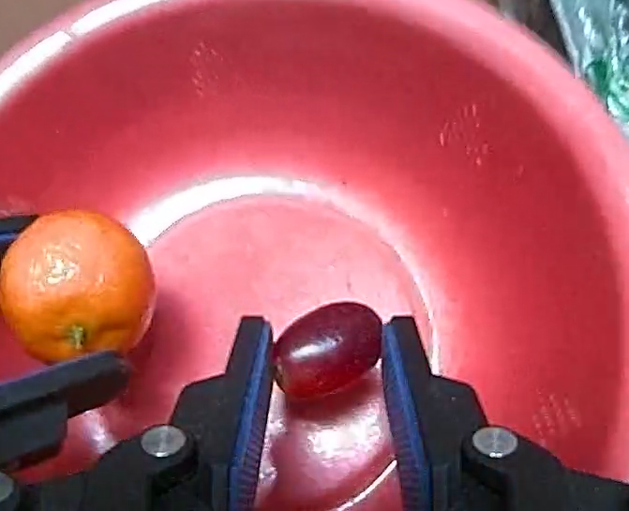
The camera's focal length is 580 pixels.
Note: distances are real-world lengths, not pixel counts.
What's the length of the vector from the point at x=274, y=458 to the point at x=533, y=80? ~12 centimetres
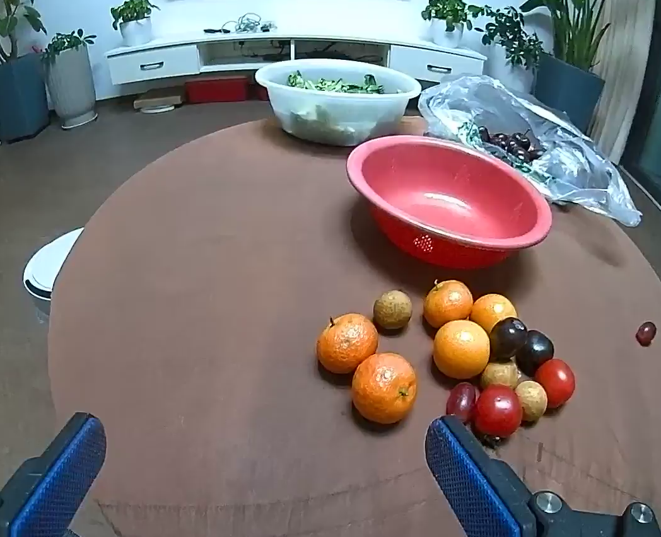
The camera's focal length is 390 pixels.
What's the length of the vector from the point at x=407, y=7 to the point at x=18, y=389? ~252 centimetres
